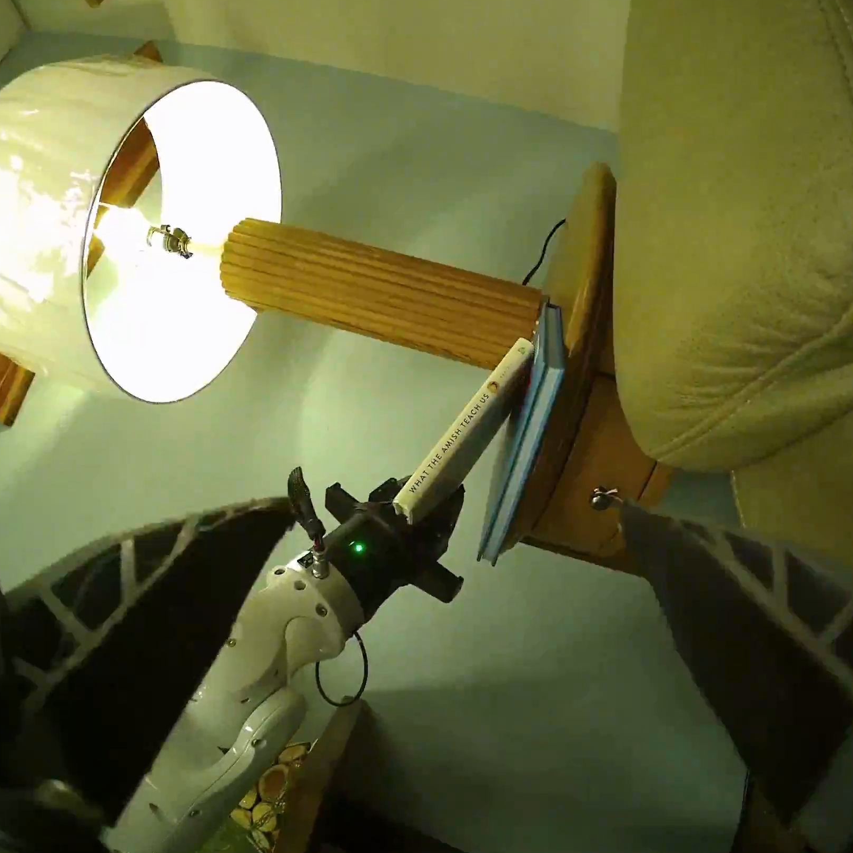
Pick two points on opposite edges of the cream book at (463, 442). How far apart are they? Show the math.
Real size ≈ 17.7 cm
Endpoints: (405, 518), (533, 353)
Apparent size = sqrt((533 - 405)^2 + (518 - 353)^2) = 209 px
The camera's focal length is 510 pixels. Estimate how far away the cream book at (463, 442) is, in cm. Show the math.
Depth = focal length * real size / apparent size = 510 * 17.7 / 209 = 43.2 cm
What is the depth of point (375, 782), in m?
0.75
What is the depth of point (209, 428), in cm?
96.2
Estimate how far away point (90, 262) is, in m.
1.09
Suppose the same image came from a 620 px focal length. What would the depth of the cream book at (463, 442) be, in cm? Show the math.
Depth = focal length * real size / apparent size = 620 * 17.7 / 209 = 52.5 cm
